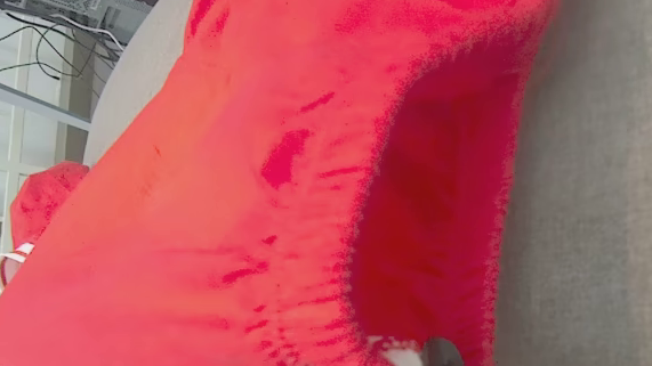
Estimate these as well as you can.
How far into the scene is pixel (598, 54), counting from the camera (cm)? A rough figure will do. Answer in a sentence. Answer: Pixel (598, 54) has a depth from the camera of 14 cm.
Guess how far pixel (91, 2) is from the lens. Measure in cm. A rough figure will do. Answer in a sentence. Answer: The image puts pixel (91, 2) at a depth of 121 cm.
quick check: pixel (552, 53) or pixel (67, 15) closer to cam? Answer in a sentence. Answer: Looking at pixel (552, 53) and pixel (67, 15), the camera sits closer to pixel (552, 53).
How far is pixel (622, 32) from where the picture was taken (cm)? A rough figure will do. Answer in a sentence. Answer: The estimated depth of pixel (622, 32) from the camera is 13 cm.
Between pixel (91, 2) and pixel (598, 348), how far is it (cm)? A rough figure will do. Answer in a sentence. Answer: Measured in 3D, the distance from pixel (598, 348) to pixel (91, 2) is 126 cm.
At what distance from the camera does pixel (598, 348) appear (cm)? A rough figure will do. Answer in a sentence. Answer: The distance between the lens and pixel (598, 348) is 12 cm.
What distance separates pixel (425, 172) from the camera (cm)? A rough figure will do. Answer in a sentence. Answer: From the lens, pixel (425, 172) is about 13 cm away.
